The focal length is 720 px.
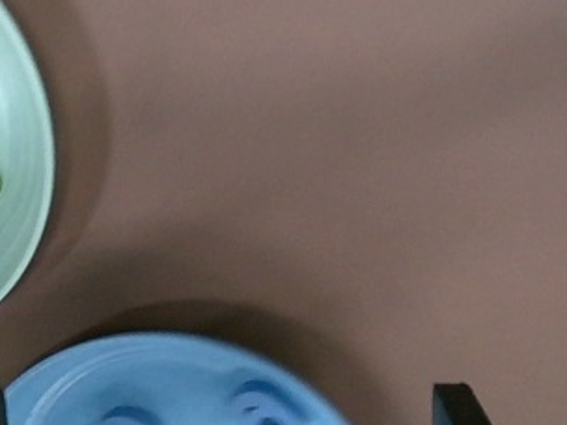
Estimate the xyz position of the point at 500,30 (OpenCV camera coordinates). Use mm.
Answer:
(84, -70, 273)

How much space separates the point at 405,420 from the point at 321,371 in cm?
4.4

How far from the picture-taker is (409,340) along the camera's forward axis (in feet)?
1.054

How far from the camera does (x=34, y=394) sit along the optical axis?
1.095 ft

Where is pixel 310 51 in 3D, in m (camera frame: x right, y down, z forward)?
(0.011, -0.064, 0.283)

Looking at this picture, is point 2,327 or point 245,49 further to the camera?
point 2,327

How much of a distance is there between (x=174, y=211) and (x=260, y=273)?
46mm

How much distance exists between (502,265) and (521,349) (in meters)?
0.040

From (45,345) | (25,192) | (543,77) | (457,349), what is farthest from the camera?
(45,345)

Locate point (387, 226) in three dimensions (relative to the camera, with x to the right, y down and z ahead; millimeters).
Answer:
(43, 5, 304)

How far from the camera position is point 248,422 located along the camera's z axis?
0.332m

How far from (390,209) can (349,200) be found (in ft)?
0.057

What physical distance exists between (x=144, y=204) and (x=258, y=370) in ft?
0.287

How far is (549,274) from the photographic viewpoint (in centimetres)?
30.5

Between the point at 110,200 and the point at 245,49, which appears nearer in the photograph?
the point at 245,49

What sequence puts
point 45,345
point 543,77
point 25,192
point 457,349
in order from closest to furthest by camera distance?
point 543,77 < point 25,192 < point 457,349 < point 45,345

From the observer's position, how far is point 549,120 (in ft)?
0.929

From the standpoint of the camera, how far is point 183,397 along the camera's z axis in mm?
336

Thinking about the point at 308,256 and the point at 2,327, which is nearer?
the point at 308,256

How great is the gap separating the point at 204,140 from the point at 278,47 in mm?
50

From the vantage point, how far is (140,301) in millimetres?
329

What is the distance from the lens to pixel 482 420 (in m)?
0.135

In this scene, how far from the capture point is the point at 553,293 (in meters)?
0.308
